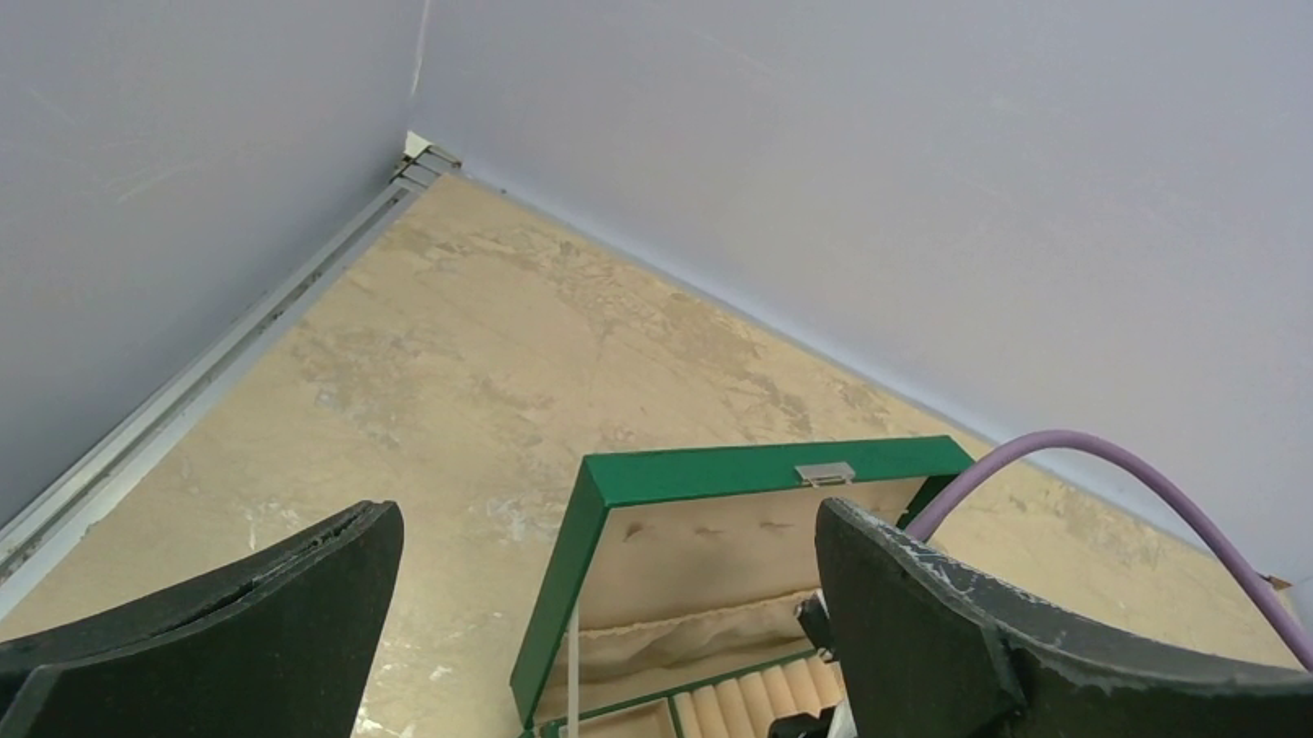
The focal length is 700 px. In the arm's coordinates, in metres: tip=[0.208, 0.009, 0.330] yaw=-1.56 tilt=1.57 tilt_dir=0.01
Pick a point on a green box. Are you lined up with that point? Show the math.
Green box: pixel (681, 557)
Going straight down, the gripper lands: below the picture
Offset right in the picture ≈ 0.096 m
Offset up in the picture ≈ 0.097 m
Picture right, in the arm's axes = (cos(yaw), sin(yaw)) = (cos(-1.56), sin(-1.56)) = (0.011, -1.000)
Picture up, in the arm's axes = (-sin(yaw), cos(yaw)) = (1.000, 0.011)
Move = offset right × picture right + offset up × picture up = 0.096 × (0.011, -1.000) + 0.097 × (1.000, 0.011) = (0.098, -0.095) m
Goal = tip + move = (0.208, 0.009) + (0.098, -0.095) = (0.306, -0.086) m
Distance to move = √(0.098² + (-0.095)²) = 0.136 m
Lined up (within 0.02 m)? 0.136 ≥ 0.02, so no
